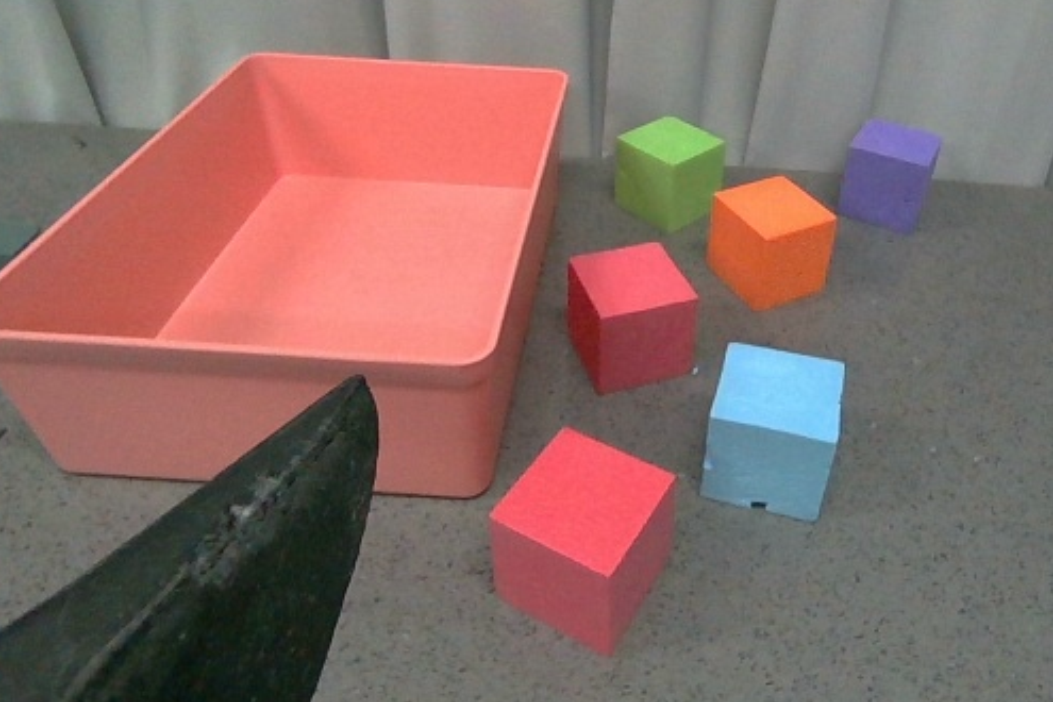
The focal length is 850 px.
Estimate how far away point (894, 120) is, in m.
0.741
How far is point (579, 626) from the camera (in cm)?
36.2
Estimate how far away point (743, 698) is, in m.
0.355
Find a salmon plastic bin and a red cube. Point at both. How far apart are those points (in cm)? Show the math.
Salmon plastic bin: at (335, 220), depth ≈ 64.4 cm
Red cube: at (579, 530), depth ≈ 35.0 cm
Gap across the image ≈ 25.2 cm
Depth gap = 64.4 − 35.0 = 29.4 cm
Distance = √(gap across the image² + depth gap²) = √(25.2² + 29.4²) = 38.7 cm
